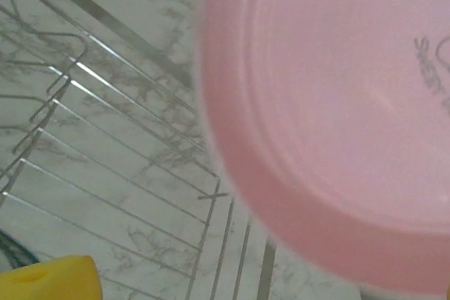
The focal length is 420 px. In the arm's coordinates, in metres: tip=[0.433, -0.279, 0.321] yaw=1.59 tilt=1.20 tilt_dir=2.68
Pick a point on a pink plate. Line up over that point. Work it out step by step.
Pink plate: pixel (410, 78)
Spot straight below the gripper: left of the image
Error right in the image ≈ 0.044 m
Error up in the image ≈ 0.070 m
Image right, in the arm's axes = (cos(yaw), sin(yaw)) = (cos(1.59), sin(1.59)) = (-0.019, 1.000)
Image up, in the arm's axes = (-sin(yaw), cos(yaw)) = (-1.000, -0.019)
Move = error right * image right + error up * image up = 0.044 * (-0.019, 1.000) + 0.070 * (-1.000, -0.019) = (-0.071, 0.043) m
Goal = tip + move = (0.433, -0.279) + (-0.071, 0.043) = (0.362, -0.236) m
Length of the move = sqrt((-0.071)^2 + 0.043^2) = 0.083 m
Lined up already (within 0.02 m)? 0.083 >= 0.02, so no
